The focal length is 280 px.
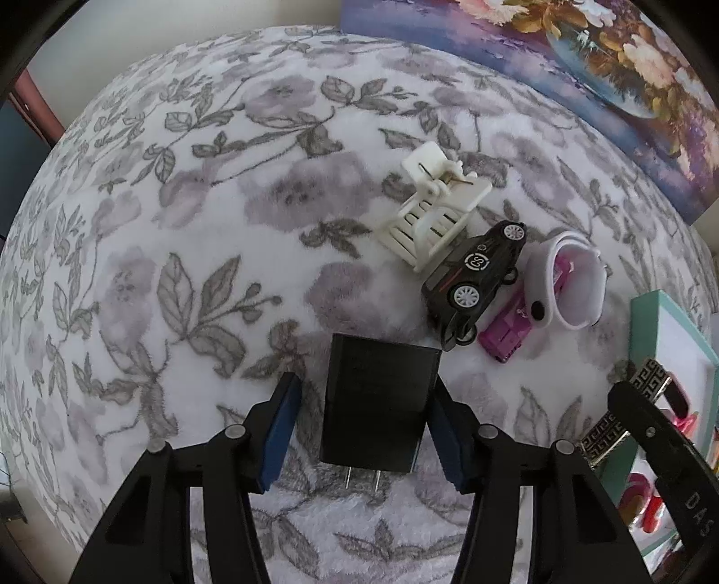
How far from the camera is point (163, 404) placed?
0.384 feet

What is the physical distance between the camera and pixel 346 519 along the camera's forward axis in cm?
10.8

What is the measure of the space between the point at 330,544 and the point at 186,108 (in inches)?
13.87

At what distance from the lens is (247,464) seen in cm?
6.1

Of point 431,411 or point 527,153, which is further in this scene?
point 527,153

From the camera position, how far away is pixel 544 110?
7.02 inches

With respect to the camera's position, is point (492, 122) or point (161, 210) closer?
point (161, 210)

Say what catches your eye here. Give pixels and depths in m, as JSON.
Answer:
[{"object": "black plug adapter", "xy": [378, 400], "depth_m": 0.095}]

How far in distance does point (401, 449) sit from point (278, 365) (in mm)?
68

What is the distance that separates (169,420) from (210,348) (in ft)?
0.165

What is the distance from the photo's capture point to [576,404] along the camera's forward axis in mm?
121

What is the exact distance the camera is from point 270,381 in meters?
0.123

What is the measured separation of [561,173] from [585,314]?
130 mm

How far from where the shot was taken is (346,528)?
0.107 metres

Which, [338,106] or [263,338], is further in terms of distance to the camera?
[338,106]

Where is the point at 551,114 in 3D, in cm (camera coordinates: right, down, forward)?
(20.0, -20.1, 17.8)

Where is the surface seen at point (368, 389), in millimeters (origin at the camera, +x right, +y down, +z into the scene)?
(4, 29, 96)

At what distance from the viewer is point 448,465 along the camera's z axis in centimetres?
7.2
